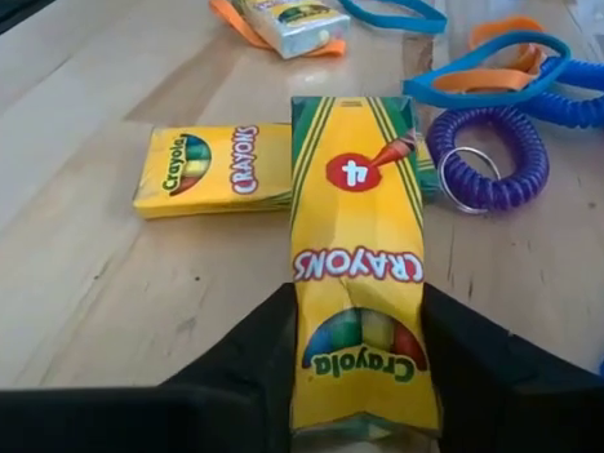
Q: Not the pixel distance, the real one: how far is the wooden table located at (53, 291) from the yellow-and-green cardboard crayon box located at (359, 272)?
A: Approx. 8.6 cm
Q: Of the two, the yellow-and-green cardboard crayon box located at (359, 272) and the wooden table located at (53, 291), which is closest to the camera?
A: The yellow-and-green cardboard crayon box
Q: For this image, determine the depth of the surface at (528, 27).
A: Approx. 21.7 cm
